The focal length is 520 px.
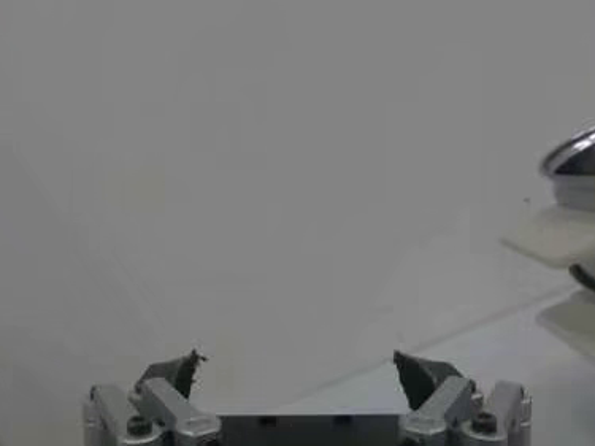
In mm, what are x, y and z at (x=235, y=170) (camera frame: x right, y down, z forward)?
(-75, -62, 623)

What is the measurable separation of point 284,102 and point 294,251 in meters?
0.179

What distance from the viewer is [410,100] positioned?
629mm

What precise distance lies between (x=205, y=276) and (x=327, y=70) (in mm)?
286

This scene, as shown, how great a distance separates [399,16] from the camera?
61.3 cm

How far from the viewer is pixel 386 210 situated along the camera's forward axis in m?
0.647

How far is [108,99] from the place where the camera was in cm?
59.8

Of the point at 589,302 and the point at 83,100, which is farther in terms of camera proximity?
the point at 83,100

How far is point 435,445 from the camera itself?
0.142 meters

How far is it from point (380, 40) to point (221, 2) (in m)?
0.186

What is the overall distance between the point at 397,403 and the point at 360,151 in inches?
11.48

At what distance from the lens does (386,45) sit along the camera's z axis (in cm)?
61.6

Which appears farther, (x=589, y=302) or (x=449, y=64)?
(x=449, y=64)

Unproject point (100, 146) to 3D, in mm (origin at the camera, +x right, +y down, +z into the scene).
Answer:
(-232, -90, 606)

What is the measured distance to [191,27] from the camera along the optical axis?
0.595 m

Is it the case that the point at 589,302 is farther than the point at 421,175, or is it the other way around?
the point at 421,175

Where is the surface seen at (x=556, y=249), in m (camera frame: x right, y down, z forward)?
(0.140, 0.015, 0.291)

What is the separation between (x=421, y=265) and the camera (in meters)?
0.663

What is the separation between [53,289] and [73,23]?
0.315m

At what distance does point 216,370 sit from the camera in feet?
2.175

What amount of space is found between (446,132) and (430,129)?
20 millimetres
